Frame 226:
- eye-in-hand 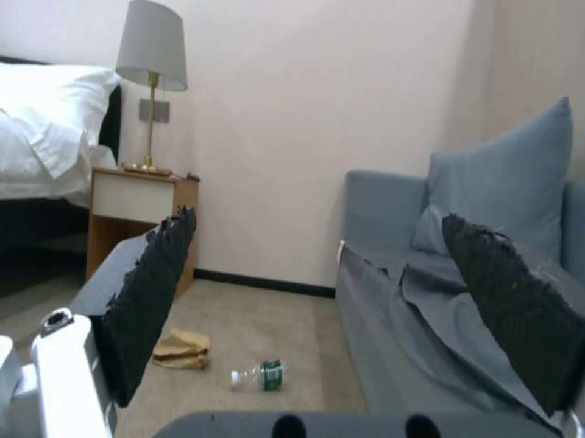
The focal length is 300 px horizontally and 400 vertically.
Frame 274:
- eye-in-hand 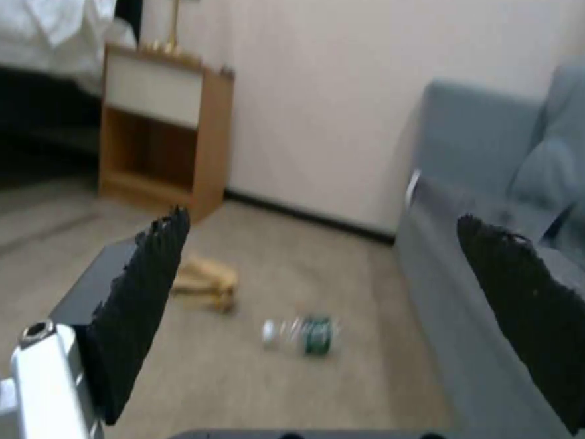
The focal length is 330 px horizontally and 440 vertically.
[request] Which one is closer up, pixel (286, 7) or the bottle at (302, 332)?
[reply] bottle at (302, 332)
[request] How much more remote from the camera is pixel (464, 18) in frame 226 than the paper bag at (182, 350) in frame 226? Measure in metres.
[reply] 0.73
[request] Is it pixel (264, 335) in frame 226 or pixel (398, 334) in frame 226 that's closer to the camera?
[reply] pixel (398, 334) in frame 226
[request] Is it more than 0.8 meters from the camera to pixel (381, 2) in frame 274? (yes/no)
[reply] Yes
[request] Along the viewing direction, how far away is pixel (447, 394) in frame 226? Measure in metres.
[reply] 0.40
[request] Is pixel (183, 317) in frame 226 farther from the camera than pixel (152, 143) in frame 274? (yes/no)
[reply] No
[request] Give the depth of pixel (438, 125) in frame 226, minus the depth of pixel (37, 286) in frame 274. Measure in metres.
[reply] 0.97
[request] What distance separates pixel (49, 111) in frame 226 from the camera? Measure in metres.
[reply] 1.38
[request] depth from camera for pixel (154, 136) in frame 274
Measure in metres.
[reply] 1.47
